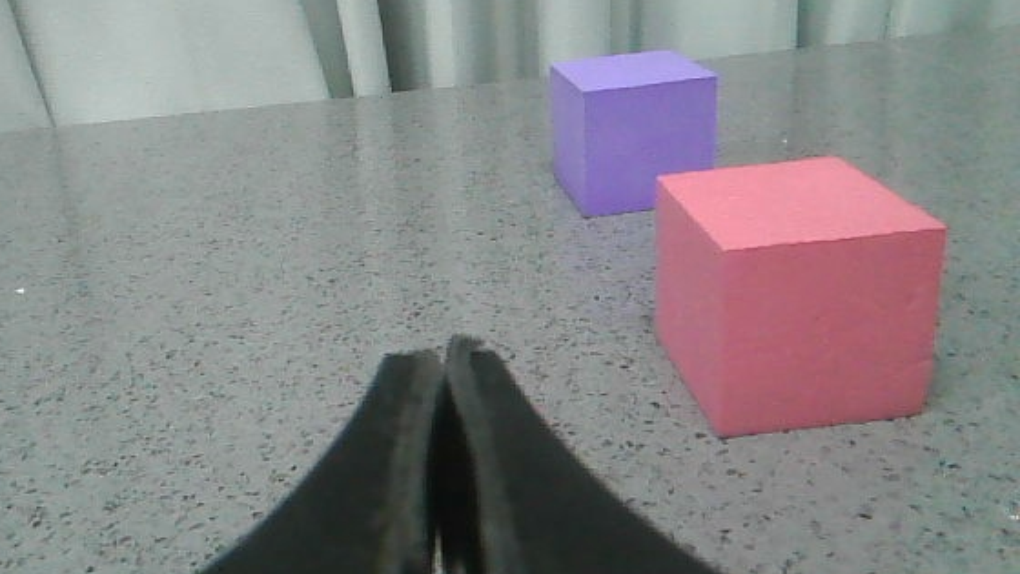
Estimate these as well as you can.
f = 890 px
In reality, the purple cube near [631, 130] is eighty millimetres wide.
The segment joining the purple cube near [631, 130] and the pink-red cube near [793, 290] has a length of one hundred sixty-six millimetres.
Comparing how far the purple cube near [631, 130] and the pink-red cube near [793, 290] are from the camera, the farther is the purple cube.
